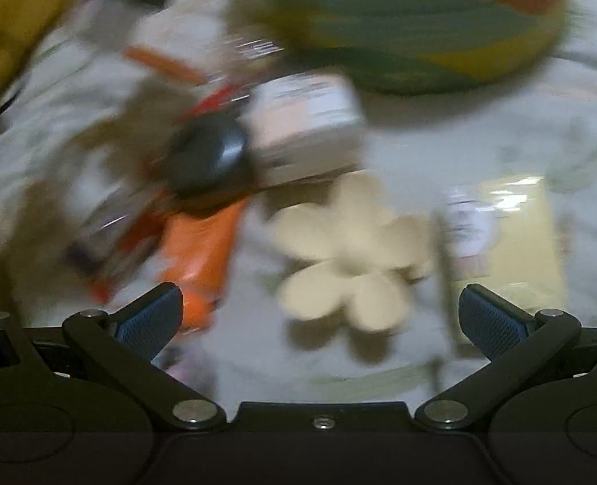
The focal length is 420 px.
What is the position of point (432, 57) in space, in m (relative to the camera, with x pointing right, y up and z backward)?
(0.078, 0.106, -0.224)

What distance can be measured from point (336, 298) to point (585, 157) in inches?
6.98

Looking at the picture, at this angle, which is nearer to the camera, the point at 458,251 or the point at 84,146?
the point at 458,251

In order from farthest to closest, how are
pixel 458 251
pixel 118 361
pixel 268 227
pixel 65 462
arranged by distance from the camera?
1. pixel 268 227
2. pixel 458 251
3. pixel 118 361
4. pixel 65 462

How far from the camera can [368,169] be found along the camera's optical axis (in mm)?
256

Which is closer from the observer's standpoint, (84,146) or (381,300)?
(381,300)

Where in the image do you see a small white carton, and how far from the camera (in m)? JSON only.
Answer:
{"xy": [309, 121], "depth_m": 0.217}

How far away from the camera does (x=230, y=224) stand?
0.25 metres

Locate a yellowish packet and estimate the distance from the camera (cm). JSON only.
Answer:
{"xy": [515, 235], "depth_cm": 18.9}

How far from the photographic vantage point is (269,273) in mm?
251

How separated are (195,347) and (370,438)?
209 mm

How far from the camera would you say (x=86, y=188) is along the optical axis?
0.30 metres

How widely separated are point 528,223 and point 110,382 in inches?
7.47

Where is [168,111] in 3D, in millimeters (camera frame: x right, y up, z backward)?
(-99, 96, -302)

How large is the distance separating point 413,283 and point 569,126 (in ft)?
0.47

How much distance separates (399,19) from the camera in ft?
0.65

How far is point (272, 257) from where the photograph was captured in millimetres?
253

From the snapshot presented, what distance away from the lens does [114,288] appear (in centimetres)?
26.0

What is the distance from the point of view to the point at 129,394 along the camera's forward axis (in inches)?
2.60
